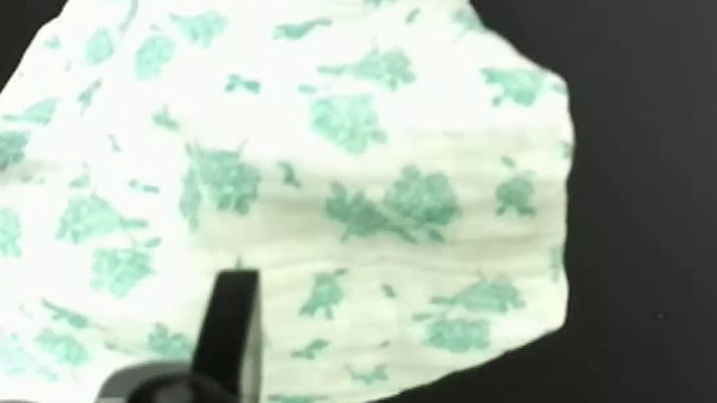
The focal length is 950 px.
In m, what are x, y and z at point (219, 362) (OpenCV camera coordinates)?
(-0.019, 0.021, 0.127)

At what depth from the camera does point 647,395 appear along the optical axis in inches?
16.53

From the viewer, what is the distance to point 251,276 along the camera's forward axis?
15.1 cm

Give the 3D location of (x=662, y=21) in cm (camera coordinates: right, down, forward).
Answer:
(11.5, -6.8, 36.3)

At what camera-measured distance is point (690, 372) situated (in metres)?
0.41

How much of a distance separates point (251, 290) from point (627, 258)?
283mm

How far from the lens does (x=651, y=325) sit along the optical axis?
1.338ft

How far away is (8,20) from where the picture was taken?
39.4 centimetres

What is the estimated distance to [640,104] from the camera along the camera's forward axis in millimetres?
375

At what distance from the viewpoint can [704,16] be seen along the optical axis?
1.184 ft

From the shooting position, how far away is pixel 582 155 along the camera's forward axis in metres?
0.39

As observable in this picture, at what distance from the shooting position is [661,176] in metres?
0.38

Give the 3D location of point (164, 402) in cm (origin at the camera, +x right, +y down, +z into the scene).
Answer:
(-2.3, 2.4, 11.3)
